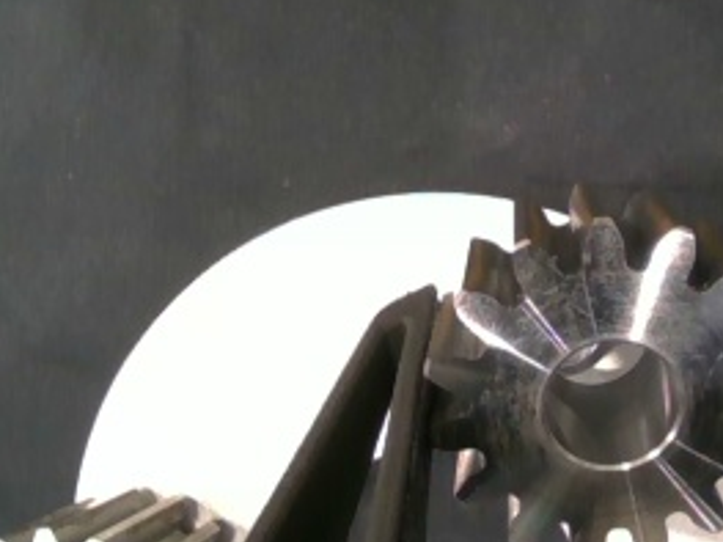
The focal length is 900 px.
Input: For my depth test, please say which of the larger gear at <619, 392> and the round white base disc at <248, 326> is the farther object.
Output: round white base disc
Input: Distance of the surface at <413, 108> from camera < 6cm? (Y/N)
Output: N
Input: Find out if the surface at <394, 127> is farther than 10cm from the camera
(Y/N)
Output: Y
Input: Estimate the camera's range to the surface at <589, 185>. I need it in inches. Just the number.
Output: 5.9
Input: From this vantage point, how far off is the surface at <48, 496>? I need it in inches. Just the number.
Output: 7.1
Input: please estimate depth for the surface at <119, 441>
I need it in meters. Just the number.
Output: 0.171
